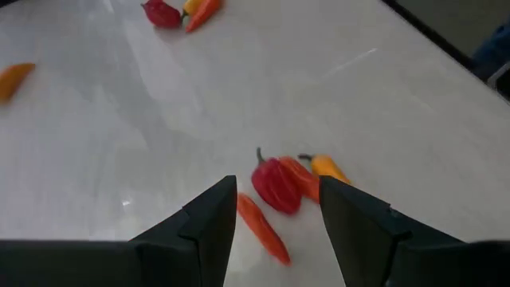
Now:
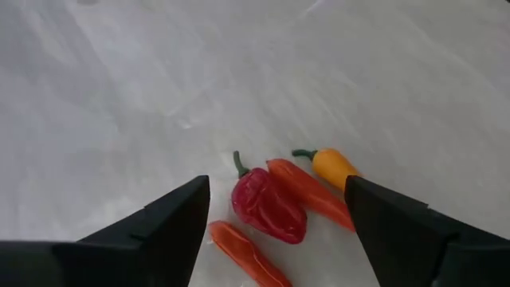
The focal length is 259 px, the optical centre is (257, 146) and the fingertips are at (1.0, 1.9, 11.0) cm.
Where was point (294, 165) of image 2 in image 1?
[298, 162]
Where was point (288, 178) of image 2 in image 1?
[293, 170]
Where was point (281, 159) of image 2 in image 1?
[289, 157]
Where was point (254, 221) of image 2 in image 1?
[266, 194]
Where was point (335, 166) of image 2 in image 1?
[326, 166]
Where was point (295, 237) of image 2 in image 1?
[292, 210]
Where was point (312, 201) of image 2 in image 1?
[307, 187]
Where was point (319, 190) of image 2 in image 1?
[313, 179]
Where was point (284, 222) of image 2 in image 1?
[286, 197]
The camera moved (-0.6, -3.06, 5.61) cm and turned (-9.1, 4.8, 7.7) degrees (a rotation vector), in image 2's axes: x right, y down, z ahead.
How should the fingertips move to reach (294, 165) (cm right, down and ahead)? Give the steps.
Same point in image 1: (298, 162)
Lens distortion: small
Corrected for the turn = (298, 162) rotated by (9.1, -4.8, -7.7) degrees = (275, 117)
Shift in y = 117 − 165 = -48 px
Pixels from centre = 117 − 146 = -29 px
Depth = (focal length × move down − pixels from centre × move ahead) ÷ shift = (259 × (-3.06) − (-29) × 5.61) ÷ (-48) = (-792.54 − (-162.69)) ÷ (-48) = -629.85 ÷ (-48) = 13.1 cm
Right of the camera = (x − centre x) × depth ÷ focal length = (294 − 257) × 13.1 ÷ 259 = 1.9 cm
Down from the camera = (y − centre y) × depth ÷ focal length = (165 − 146) × 13.1 ÷ 259 = 1.0 cm
Offset = (right, down, depth) − fingertips = (1.9, 1.0, 13.1) − (1.0, 1.9, 11.0) = (0.9, -0.9, 2.1) cm
Would closing now pinch that exact spot? no
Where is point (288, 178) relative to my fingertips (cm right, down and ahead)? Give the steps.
Same point in image 1: (293, 170)
Lens distortion: small
Corrected for the turn = (293, 170) rotated by (9.1, -4.8, -7.7) degrees = (271, 125)
Shift in y = 125 − 178 = -53 px
Pixels from centre = 125 − 146 = -21 px
Depth = (focal length × move down − pixels from centre × move ahead) ÷ shift = (259 × (-3.06) − (-21) × 5.61) ÷ (-53) = (-792.54 − (-117.81)) ÷ (-53) = -674.73 ÷ (-53) = 12.7 cm
Right of the camera = (x − centre x) × depth ÷ focal length = (288 − 257) × 12.7 ÷ 259 = 1.5 cm
Down from the camera = (y − centre y) × depth ÷ focal length = (178 − 146) × 12.7 ÷ 259 = 1.6 cm
Offset = (right, down, depth) − fingertips = (1.5, 1.6, 12.7) − (1.0, 1.9, 11.0) = (0.5, -0.3, 1.7) cm
Would closing now pinch that exact spot? no
